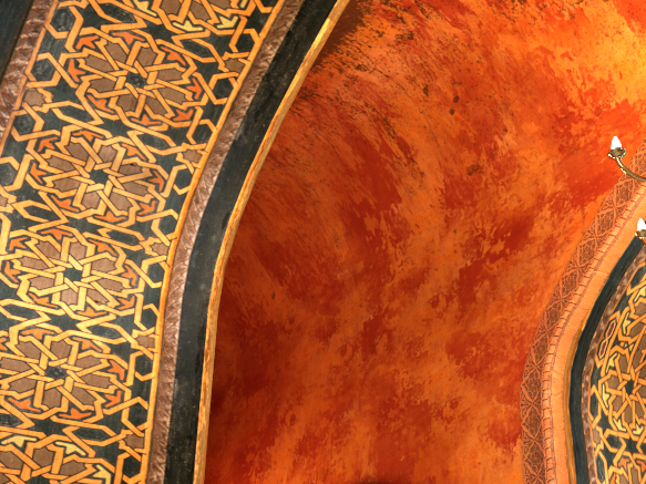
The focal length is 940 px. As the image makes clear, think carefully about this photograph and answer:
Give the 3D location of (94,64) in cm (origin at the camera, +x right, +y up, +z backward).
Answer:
(-81, 63, -360)

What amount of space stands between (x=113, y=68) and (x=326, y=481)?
3810 millimetres

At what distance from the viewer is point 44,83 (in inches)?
140

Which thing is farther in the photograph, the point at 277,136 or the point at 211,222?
the point at 277,136

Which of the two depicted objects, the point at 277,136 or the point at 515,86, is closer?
the point at 515,86

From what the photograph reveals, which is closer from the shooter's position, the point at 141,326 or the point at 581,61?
the point at 141,326

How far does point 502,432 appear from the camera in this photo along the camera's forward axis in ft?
17.1

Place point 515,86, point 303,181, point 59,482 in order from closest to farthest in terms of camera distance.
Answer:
1. point 59,482
2. point 515,86
3. point 303,181

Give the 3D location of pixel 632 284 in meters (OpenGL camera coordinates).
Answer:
(1.72, -0.23, -5.07)

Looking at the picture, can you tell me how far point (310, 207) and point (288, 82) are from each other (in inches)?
127

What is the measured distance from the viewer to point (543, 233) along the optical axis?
5.43m

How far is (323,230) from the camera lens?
707 cm

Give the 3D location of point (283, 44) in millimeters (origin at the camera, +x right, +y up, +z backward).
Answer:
(-157, 761, -3786)

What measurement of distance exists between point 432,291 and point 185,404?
2796 mm

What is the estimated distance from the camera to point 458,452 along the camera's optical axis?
548 centimetres

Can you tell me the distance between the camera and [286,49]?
380cm

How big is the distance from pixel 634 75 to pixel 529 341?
157cm

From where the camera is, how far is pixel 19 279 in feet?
11.5

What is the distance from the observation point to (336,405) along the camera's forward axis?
673cm

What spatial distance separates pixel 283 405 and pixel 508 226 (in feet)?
8.43

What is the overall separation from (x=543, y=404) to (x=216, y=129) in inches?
91.0

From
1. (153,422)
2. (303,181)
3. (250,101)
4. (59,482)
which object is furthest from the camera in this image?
(303,181)

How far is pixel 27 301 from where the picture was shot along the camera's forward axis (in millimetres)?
3493
